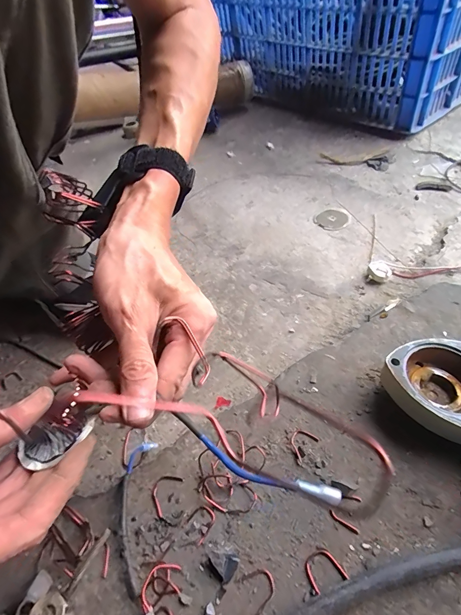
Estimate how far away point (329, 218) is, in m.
0.531
